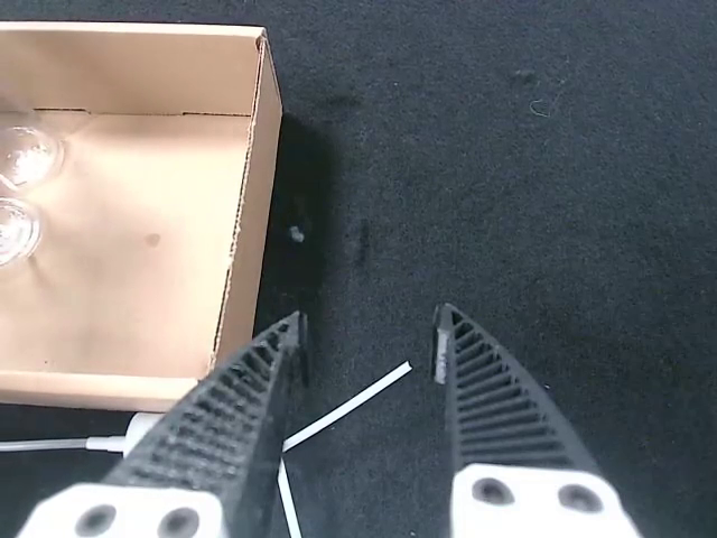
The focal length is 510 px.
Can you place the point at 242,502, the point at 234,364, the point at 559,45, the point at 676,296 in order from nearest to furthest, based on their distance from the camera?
the point at 242,502, the point at 234,364, the point at 676,296, the point at 559,45

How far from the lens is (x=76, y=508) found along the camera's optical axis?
0.250 ft

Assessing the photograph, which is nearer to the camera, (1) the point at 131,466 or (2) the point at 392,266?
(1) the point at 131,466

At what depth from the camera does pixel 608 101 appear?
0.802ft

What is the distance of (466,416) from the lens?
0.098 metres

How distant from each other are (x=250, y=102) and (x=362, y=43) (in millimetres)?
72

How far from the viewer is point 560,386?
19.7 cm

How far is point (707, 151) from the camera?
231mm

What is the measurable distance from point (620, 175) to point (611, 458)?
122mm

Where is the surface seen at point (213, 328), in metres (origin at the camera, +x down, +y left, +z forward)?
(0.027, 0.058, 0.211)

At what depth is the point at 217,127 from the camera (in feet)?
0.814

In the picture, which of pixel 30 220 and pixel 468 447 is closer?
pixel 468 447

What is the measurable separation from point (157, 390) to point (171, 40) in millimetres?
139

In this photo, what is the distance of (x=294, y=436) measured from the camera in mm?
194

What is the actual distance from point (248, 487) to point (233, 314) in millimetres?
83

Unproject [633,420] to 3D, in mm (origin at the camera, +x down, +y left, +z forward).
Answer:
(59, -105, 191)

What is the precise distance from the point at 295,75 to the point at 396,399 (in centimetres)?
16.8

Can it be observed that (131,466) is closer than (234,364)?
Yes

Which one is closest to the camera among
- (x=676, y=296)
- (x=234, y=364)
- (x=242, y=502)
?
(x=242, y=502)

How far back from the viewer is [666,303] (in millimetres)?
207

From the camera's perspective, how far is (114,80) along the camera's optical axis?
232 millimetres

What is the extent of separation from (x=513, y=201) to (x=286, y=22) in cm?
15.6

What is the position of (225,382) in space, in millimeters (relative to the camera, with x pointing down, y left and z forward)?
(25, 26, 106)
